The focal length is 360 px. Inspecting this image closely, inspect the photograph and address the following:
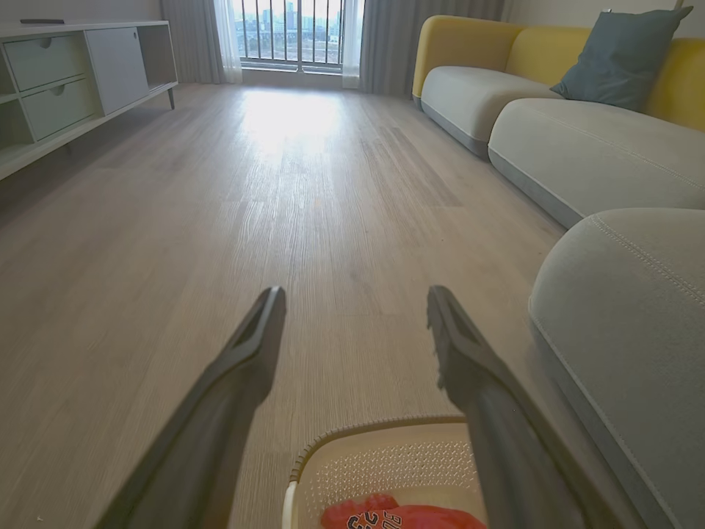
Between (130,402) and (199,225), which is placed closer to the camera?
(130,402)

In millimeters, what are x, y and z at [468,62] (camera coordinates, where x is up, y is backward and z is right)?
(1454, -2501, 830)

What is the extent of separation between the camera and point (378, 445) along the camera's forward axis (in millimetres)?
464

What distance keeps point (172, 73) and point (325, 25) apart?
169.2 cm

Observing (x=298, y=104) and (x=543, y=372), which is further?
(x=298, y=104)

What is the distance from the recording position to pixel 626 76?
4.610 ft

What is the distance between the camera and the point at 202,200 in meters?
1.26

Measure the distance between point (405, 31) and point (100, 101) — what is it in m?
2.66

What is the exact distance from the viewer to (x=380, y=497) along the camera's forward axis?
19.60 inches

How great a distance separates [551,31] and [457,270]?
1.95 metres

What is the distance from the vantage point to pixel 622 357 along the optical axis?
1.579 ft

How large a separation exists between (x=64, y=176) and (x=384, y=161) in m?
1.30

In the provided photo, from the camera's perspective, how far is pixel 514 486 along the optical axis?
0.05 meters

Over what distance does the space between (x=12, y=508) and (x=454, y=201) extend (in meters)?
1.37

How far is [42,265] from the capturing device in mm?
919

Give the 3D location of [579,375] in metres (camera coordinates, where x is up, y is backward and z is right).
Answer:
(-0.179, -0.561, 0.364)

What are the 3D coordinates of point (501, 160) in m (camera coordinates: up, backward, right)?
(0.464, -1.565, 0.662)

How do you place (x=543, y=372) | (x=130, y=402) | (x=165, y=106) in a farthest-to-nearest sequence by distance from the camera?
(x=165, y=106)
(x=543, y=372)
(x=130, y=402)

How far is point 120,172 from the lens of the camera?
1421 millimetres

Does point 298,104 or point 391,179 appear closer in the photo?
point 391,179

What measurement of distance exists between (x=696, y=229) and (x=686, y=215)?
0.05 m

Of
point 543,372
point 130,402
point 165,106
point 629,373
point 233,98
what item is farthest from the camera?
point 233,98

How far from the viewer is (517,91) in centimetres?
164.9
